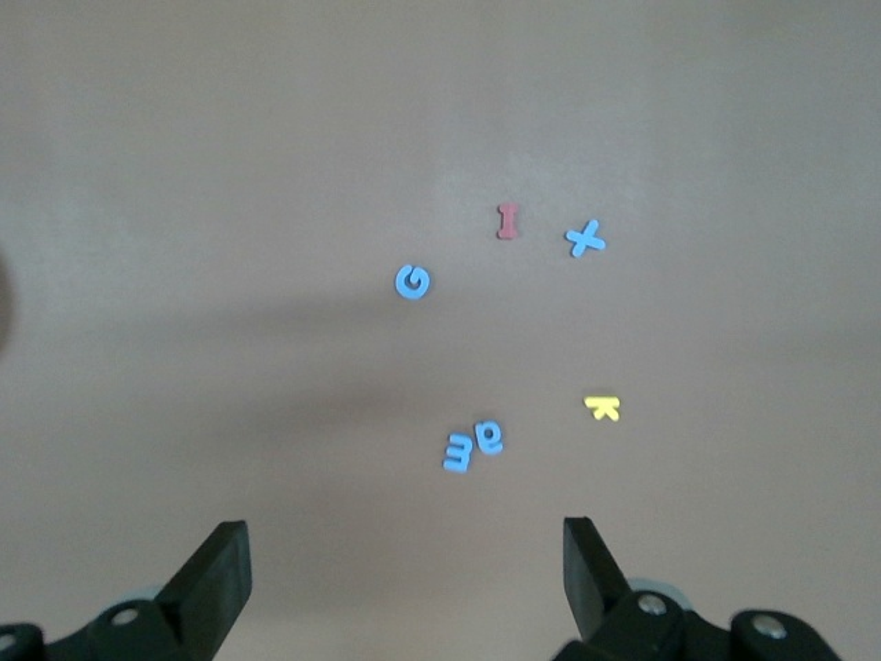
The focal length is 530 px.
**In the left-right direction, how far is the yellow letter seen at 602,405 from the fingers in centimeters? A rough figure will do. Reply in plain English.**
It comes to 17cm right.

